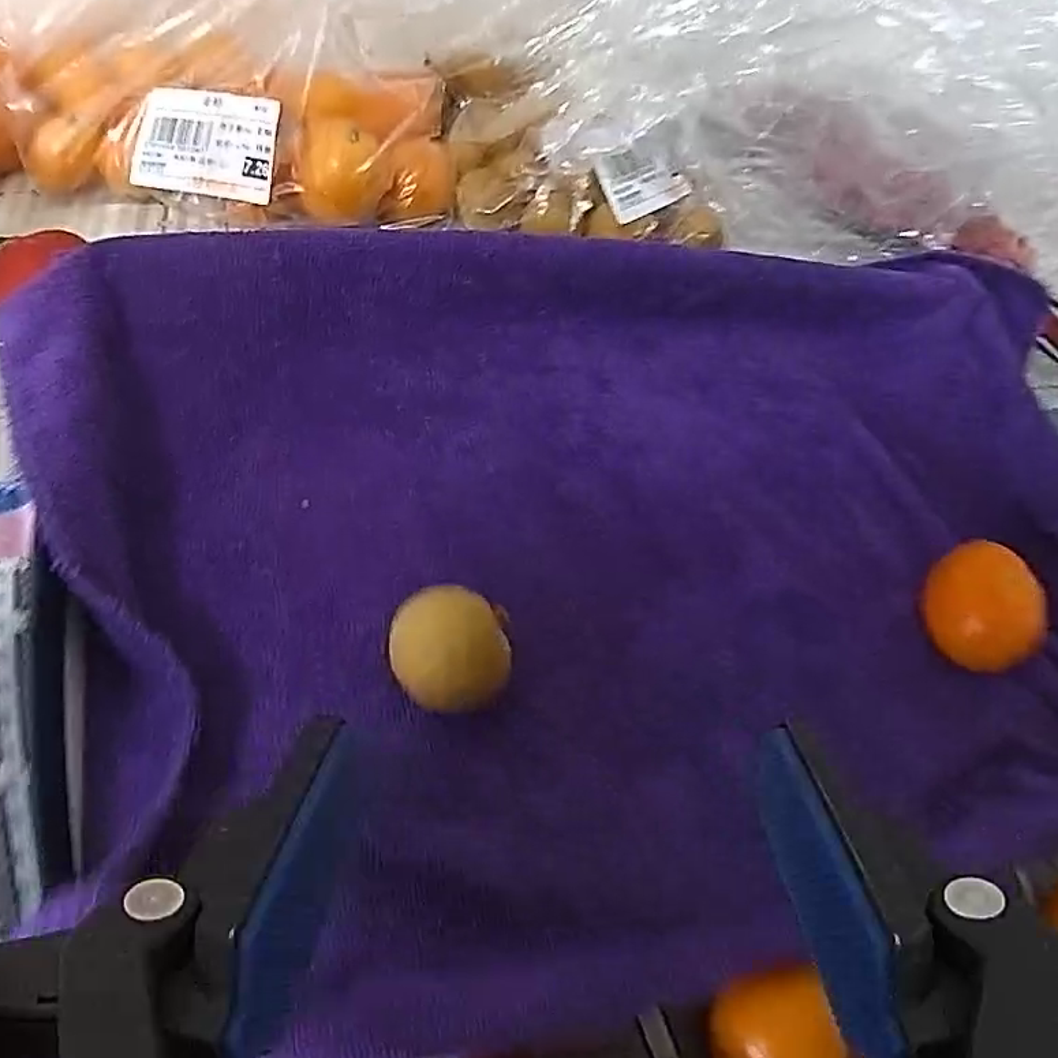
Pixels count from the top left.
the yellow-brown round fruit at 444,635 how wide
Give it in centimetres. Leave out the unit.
2.5
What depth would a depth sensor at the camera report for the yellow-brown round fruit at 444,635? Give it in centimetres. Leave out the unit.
17.5
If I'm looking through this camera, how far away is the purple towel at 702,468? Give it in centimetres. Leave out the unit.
25.5
